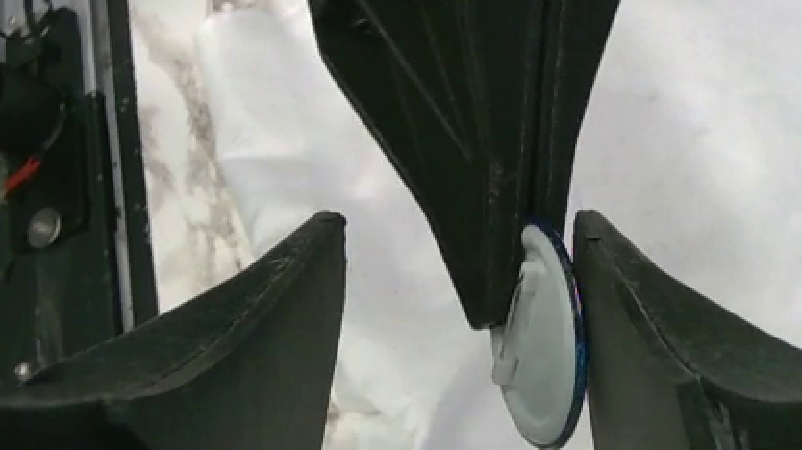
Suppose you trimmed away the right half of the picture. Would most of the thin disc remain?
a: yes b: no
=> b
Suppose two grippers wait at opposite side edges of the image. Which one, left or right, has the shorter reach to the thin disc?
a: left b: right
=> b
